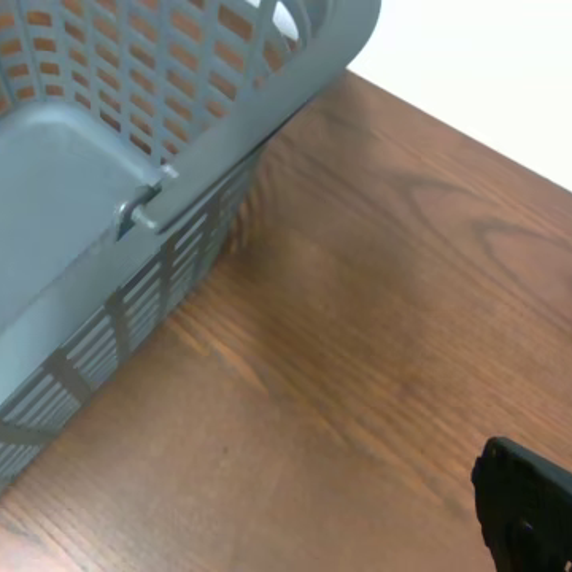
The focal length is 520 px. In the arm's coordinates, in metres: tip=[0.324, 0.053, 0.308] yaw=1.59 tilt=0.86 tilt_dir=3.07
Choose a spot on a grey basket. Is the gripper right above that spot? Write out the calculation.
Grey basket: pixel (46, 127)
Going straight down, the gripper lands at: (171, 496)
Gap right in the picture ≈ -0.129 m
Gap up in the picture ≈ 0.310 m
Picture right, in the arm's axes = (cos(yaw), sin(yaw)) = (cos(1.59), sin(1.59)) = (-0.019, 1.000)
Picture up, in the arm's axes = (-sin(yaw), cos(yaw)) = (-1.000, -0.019)
Move = gap right × picture right + gap up × picture up = -0.129 × (-0.019, 1.000) + 0.310 × (-1.000, -0.019) = (-0.308, -0.135) m
Goal = tip + move = (0.324, 0.053) + (-0.308, -0.135) = (0.016, -0.082) m
Length of the move = √((-0.308)² + (-0.135)²) = 0.336 m
Lined up (within 0.02 m)? 0.336 ≥ 0.02, so no
